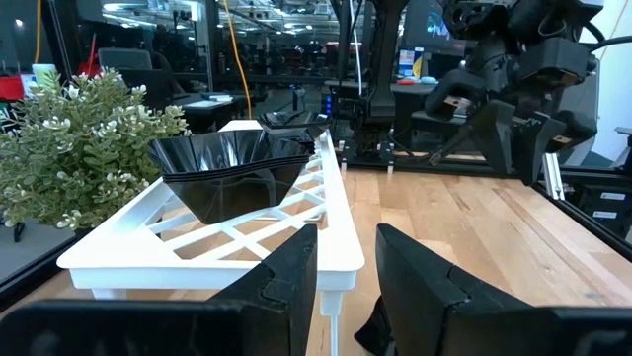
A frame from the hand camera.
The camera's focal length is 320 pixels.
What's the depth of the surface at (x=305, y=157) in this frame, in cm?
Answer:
19.6 cm.
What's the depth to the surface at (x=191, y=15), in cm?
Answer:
335.5 cm.
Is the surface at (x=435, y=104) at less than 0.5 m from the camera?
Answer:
Yes.
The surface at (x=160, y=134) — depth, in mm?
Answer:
309 mm.
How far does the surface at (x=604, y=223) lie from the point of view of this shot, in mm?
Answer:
743 mm.
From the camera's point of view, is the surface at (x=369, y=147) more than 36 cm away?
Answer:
Yes.
